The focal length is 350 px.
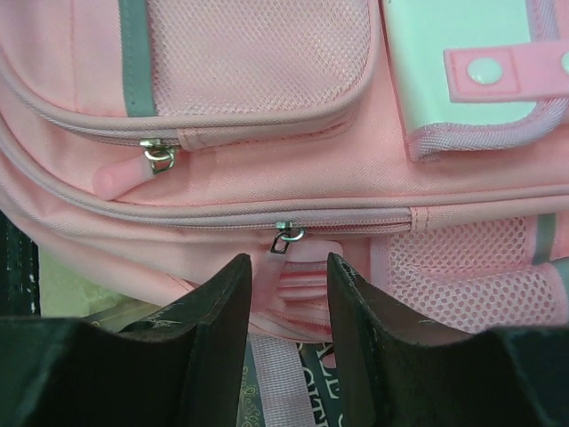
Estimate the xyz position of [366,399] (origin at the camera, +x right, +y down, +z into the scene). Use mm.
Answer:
(15, 37, 71)

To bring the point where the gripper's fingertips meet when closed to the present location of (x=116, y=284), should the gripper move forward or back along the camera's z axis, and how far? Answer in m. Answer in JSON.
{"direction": "forward", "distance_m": 0.031}

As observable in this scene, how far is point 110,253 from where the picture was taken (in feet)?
0.530

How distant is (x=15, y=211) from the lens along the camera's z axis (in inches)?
6.00

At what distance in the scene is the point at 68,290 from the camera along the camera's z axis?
248 millimetres

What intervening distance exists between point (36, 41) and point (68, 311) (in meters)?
0.189

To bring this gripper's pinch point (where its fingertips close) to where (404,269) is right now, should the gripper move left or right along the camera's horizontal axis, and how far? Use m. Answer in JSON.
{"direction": "right", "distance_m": 0.053}

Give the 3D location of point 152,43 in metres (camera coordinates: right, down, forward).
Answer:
(-0.051, -0.065, 0.128)

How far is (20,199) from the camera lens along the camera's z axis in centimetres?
14.6

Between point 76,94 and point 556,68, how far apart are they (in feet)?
0.588

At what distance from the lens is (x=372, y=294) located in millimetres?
96

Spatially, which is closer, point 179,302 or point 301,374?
point 179,302

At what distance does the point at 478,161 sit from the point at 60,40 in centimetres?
16.9

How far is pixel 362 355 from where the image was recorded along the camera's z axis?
2.80 inches

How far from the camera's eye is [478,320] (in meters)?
0.150

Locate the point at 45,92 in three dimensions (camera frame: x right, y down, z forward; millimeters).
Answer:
(-88, -45, 123)

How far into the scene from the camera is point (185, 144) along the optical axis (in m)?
0.129

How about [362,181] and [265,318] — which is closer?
[362,181]

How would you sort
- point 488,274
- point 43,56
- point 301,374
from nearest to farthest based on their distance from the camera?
point 43,56
point 488,274
point 301,374

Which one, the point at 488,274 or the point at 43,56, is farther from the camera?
the point at 488,274

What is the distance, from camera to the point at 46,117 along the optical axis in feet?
0.405

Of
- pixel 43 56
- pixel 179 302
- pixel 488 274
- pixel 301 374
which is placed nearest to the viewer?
pixel 179 302

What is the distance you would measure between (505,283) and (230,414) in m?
0.125

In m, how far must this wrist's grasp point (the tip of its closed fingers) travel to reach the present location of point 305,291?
0.026

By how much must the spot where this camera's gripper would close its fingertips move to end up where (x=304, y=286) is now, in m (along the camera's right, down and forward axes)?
(0.008, 0.014, 0.017)

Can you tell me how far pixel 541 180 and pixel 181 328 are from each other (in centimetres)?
15.8
